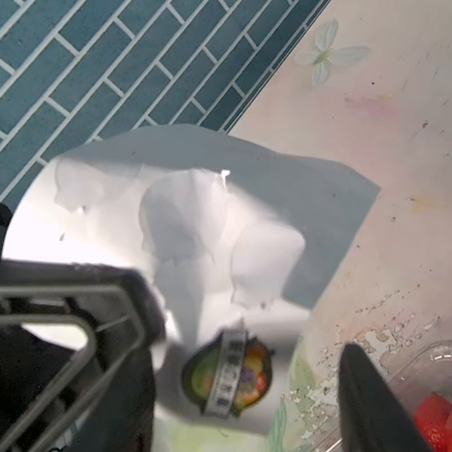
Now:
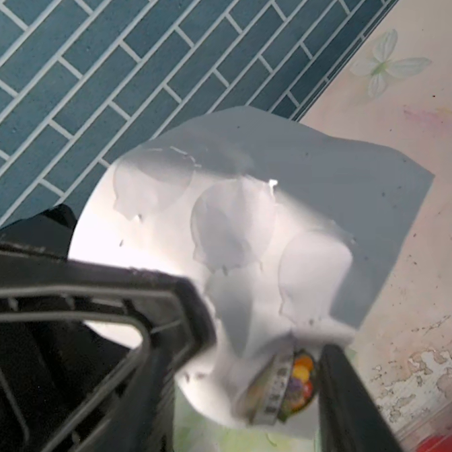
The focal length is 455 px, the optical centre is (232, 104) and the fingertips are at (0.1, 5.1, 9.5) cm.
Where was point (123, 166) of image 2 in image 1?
[65, 161]
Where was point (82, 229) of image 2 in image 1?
[17, 223]
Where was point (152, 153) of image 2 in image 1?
[95, 149]
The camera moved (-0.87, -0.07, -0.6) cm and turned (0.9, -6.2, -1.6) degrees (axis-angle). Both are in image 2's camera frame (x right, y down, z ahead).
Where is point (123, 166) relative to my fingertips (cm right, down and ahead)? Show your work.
Same point in image 1: (65, 161)
Lens distortion: small
With the camera's turn undone = (65, 161) rotated by (-0.9, 6.2, 1.6) degrees = (117, 162)
Disparity in x = 117 − 123 = -6 px, too small to triangulate
Estimated depth ≈ 10.8 cm
Right of the camera = (x − centre x) × depth / focal length = (123 − 232) × 10.8 / 455 = -2.6 cm
Down from the camera = (y − centre y) × depth / focal length = (166 − 104) × 10.8 / 455 = 1.5 cm
From the fingertips = (right, down, depth) − fingertips = (-2.6, 1.5, 10.8) − (0.1, 5.1, 9.5) = (-2.7, -3.6, 1.3) cm
Would the fingertips close on that exact spot? no
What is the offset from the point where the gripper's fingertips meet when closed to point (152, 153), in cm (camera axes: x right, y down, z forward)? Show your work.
Same point in image 1: (95, 149)
Lens distortion: small
With the camera's turn undone = (95, 149) rotated by (-0.9, 6.2, 1.6) degrees = (146, 152)
Disparity in x = 146 − 152 = -6 px, too small to triangulate
Estimated depth ≈ 11.1 cm
Right of the camera = (x − centre x) × depth / focal length = (152 − 232) × 11.1 / 455 = -2.0 cm
Down from the camera = (y − centre y) × depth / focal length = (153 − 104) × 11.1 / 455 = 1.2 cm
From the fingertips = (right, down, depth) − fingertips = (-2.0, 1.2, 11.1) − (0.1, 5.1, 9.5) = (-2.1, -3.9, 1.6) cm
Would the fingertips close on that exact spot? no
